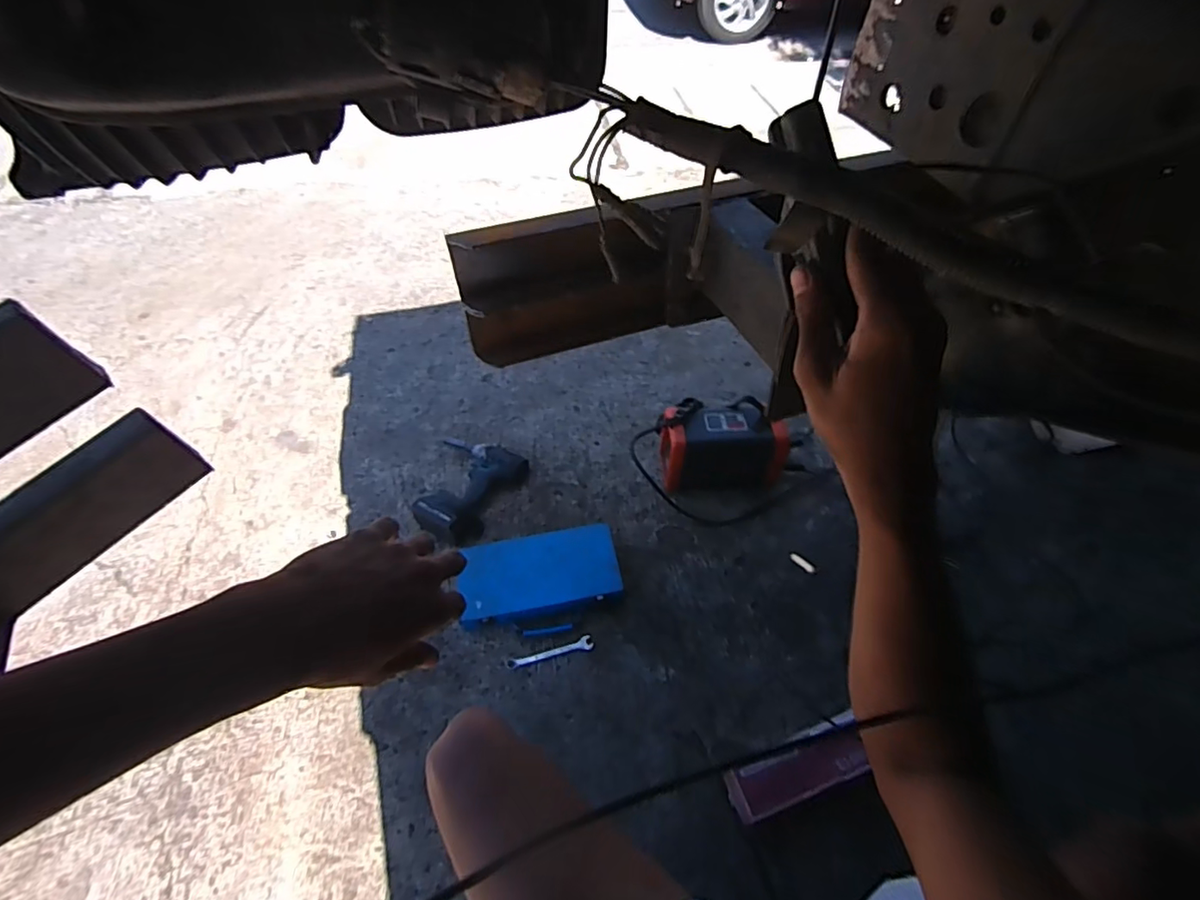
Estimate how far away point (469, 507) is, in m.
1.141
